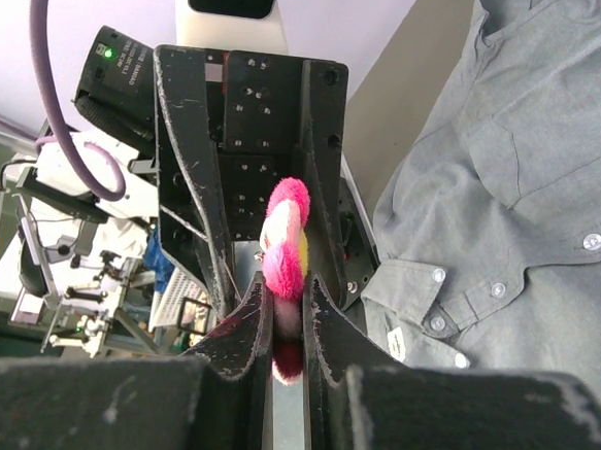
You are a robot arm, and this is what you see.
How far is the point at <208, 266> from where the picture was taken? Give it in millimeters. about 176 millimeters
Depth of the point at <233, 227> from the viewer? Give it in millimeters. about 224 millimeters
Measured from the camera, is the point at <246, 352> farther than the point at <415, 150>? nope
Estimate the true distance between the point at <330, 214> and the point at <233, 227>. Give it in millimeters. about 66 millimeters
